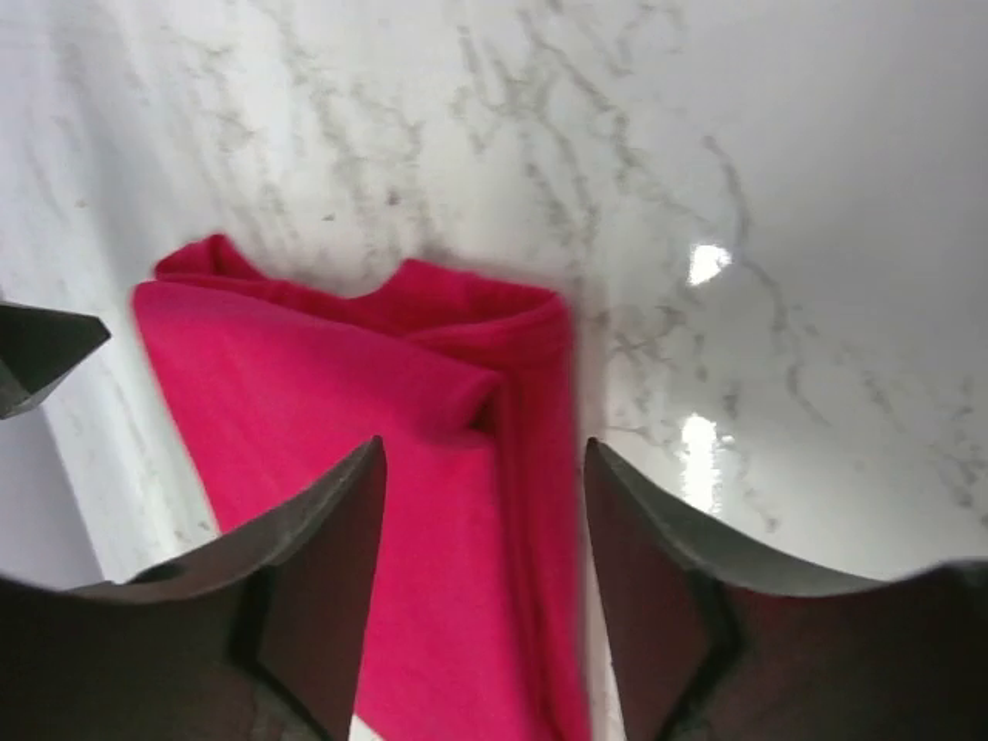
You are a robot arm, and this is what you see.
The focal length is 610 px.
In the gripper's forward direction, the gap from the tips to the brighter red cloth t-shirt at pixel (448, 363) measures 0.026 m.
